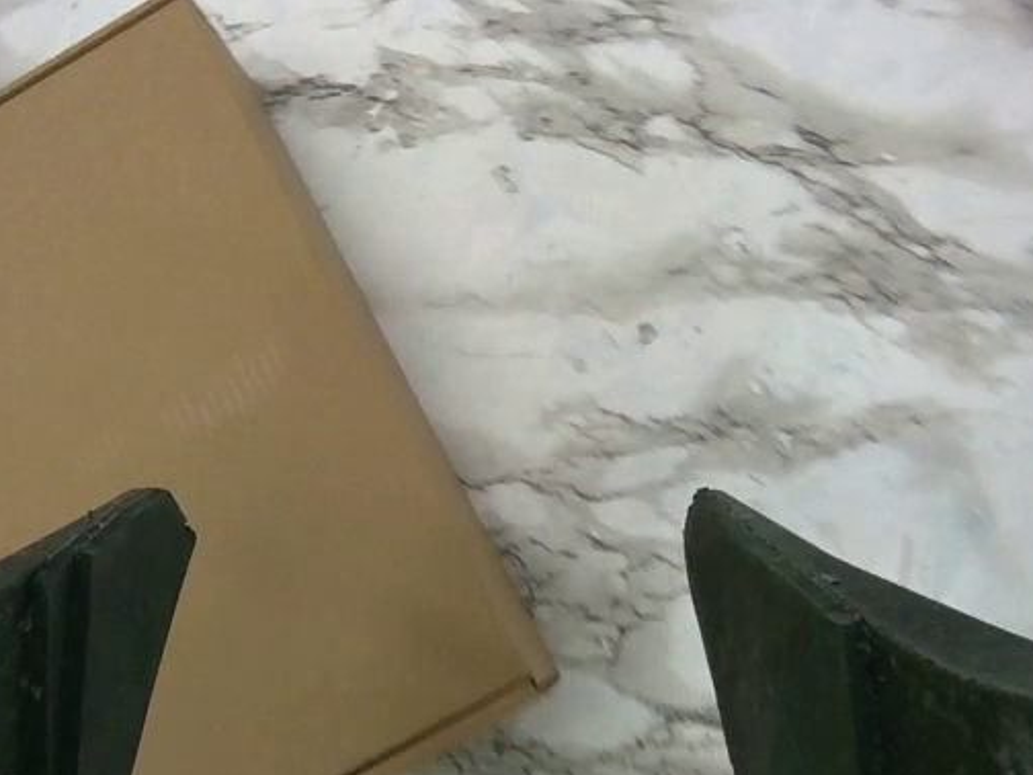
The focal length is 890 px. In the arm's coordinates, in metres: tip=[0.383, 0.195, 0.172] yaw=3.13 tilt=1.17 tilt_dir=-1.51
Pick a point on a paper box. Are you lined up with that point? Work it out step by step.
Paper box: pixel (99, 372)
Going straight down, the gripper lands at: (534, 583)
Gap right in the image ≈ -0.126 m
Gap up in the image ≈ 0.063 m
Image right, in the arm's axes = (cos(yaw), sin(yaw)) = (cos(3.13), sin(3.13)) = (-1.000, 0.012)
Image up, in the arm's axes = (-sin(yaw), cos(yaw)) = (-0.012, -1.000)
Move = gap right × image right + gap up × image up = -0.126 × (-1.000, 0.012) + 0.063 × (-0.012, -1.000) = (0.125, -0.065) m
Target = tip + move = (0.383, 0.195) + (0.125, -0.065) = (0.508, 0.130) m
Length of the move = √(0.125² + (-0.065)²) = 0.141 m
Lined up (within 0.02 m)? 0.141 ≥ 0.02, so no
